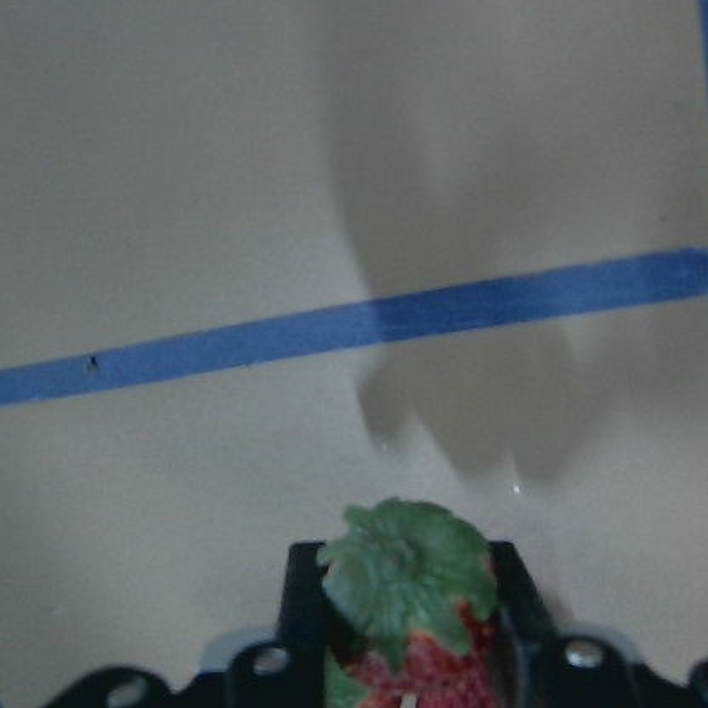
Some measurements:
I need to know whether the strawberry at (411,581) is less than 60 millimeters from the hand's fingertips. Yep.
